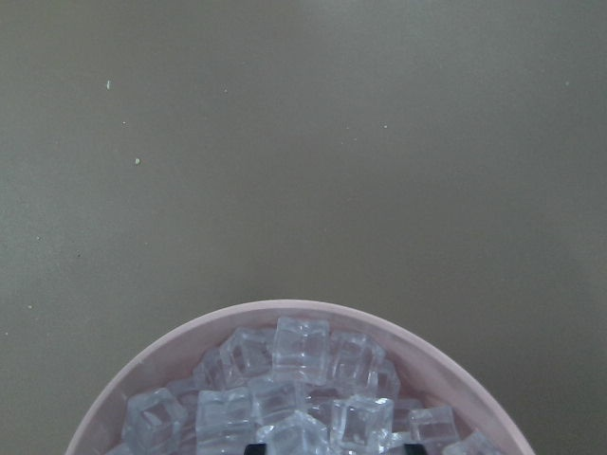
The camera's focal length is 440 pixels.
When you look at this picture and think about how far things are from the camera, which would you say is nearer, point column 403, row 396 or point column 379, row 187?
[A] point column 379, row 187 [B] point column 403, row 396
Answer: B
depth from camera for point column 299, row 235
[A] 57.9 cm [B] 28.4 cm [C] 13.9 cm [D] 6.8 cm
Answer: B
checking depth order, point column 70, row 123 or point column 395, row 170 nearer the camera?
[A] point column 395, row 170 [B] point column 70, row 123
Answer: A
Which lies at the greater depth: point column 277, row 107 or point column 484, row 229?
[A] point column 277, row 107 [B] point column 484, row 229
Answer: A
